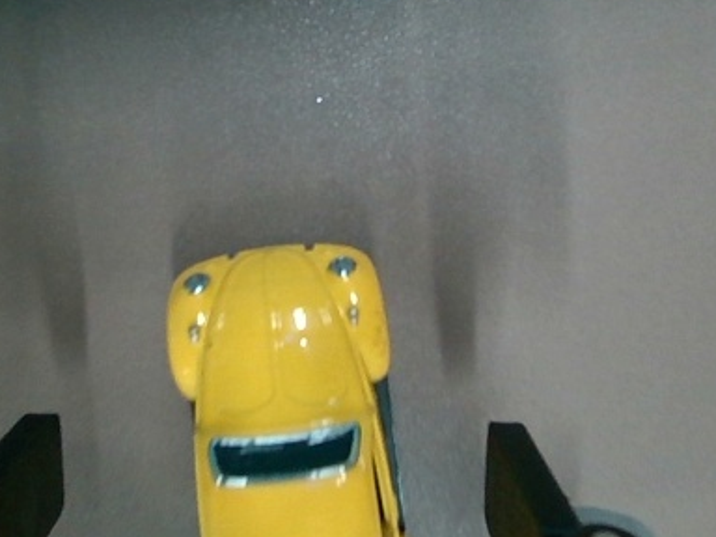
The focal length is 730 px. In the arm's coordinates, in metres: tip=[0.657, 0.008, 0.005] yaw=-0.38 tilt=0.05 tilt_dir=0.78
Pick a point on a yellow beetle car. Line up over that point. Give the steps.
Yellow beetle car: pixel (288, 454)
Where the gripper would land: (275, 462)
Gap right in the image ≈ 0.004 m
Gap up in the image ≈ 0.014 m
Image right, in the arm's axes = (cos(yaw), sin(yaw)) = (cos(-0.38), sin(-0.38)) = (0.929, -0.371)
Image up, in the arm's axes = (-sin(yaw), cos(yaw)) = (0.371, 0.929)
Move = gap right · image right + gap up · image up = 0.004 · (0.929, -0.371) + 0.014 · (0.371, 0.929) = (0.009, 0.012) m
New position = tip + move = (0.657, 0.008) + (0.009, 0.012) = (0.666, 0.020) m
Distance to move = √(0.009² + 0.012²) = 0.015 m
Already lined up (within 0.02 m)? 0.015 < 0.02, so yes
